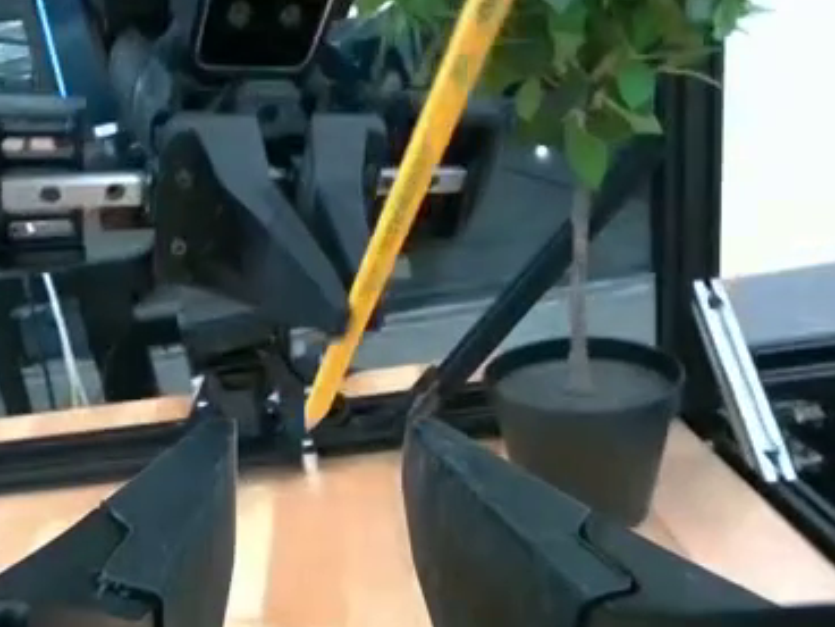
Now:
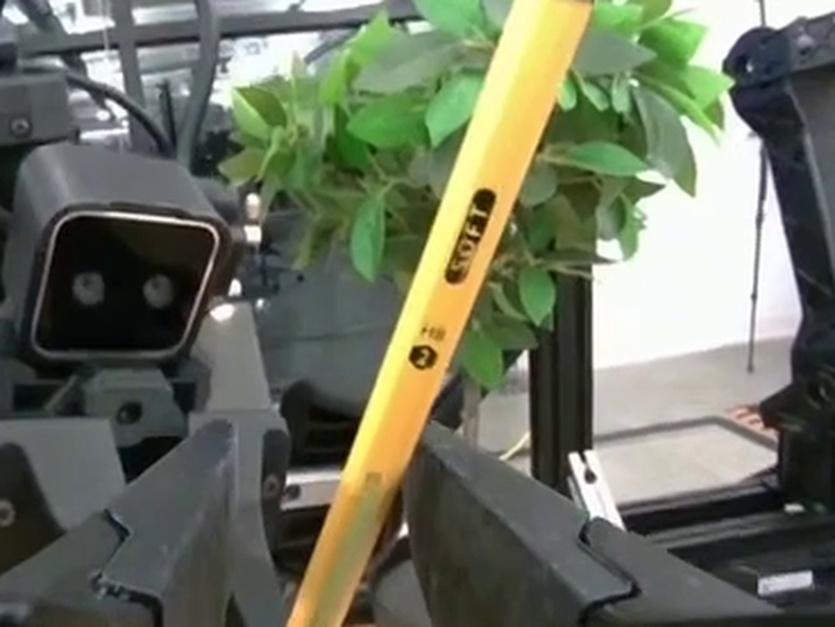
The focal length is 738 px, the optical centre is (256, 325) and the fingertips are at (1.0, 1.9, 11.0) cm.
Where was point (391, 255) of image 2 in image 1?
[503, 57]
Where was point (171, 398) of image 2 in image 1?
[298, 104]
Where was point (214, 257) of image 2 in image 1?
out of view
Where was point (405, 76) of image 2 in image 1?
out of view
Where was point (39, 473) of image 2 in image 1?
[209, 152]
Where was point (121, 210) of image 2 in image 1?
out of view
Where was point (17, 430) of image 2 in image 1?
[192, 120]
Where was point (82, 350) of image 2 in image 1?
[233, 65]
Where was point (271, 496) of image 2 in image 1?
[370, 183]
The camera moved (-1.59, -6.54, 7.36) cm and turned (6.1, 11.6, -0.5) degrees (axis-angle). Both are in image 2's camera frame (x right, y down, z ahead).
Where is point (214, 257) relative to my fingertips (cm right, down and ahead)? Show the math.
Same point in image 1: out of view, so can't triangulate
Estimated depth ≈ 19.0 cm
Right of the camera = (x - centre x) * depth / focal length = (214 - 256) * 19.0 / 738 = -1.1 cm
Down from the camera = (y - centre y) * depth / focal length = (257 - 325) * 19.0 / 738 = -1.8 cm
Offset = (right, down, depth) - fingertips = (-1.1, -1.8, 19.0) - (1.0, 1.9, 11.0) = (-2.1, -3.7, 8.0) cm
Would the fingertips close on that exact spot? no
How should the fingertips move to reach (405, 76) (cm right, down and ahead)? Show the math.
Same point in image 1: out of view, so can't triangulate
Estimated depth ≈ 31.4 cm
Right of the camera = (x - centre x) * depth / focal length = (405 - 256) * 31.4 / 738 = 6.3 cm
Down from the camera = (y - centre y) * depth / focal length = (76 - 325) * 31.4 / 738 = -10.6 cm
Offset = (right, down, depth) - fingertips = (6.3, -10.6, 31.4) - (1.0, 1.9, 11.0) = (5.3, -12.5, 20.4) cm
Would the fingertips close on that exact spot? no
